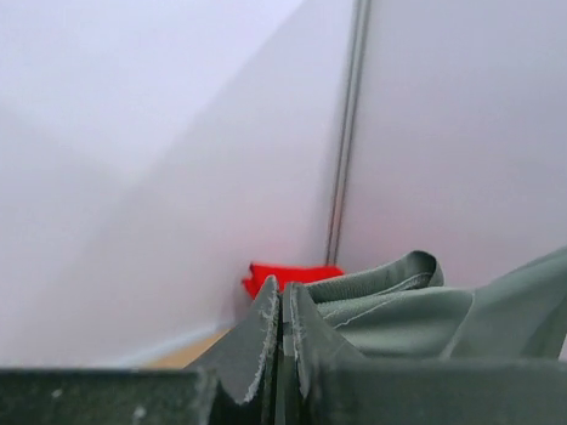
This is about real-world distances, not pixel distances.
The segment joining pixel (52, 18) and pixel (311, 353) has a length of 82 centimeters.
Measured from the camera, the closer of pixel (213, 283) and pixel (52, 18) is pixel (52, 18).
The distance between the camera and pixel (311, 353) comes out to 8 centimeters.
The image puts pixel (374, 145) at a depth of 118 centimeters.
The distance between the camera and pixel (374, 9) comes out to 111 centimeters.
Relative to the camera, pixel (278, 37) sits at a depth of 102 centimeters.
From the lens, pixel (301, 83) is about 109 centimeters away.
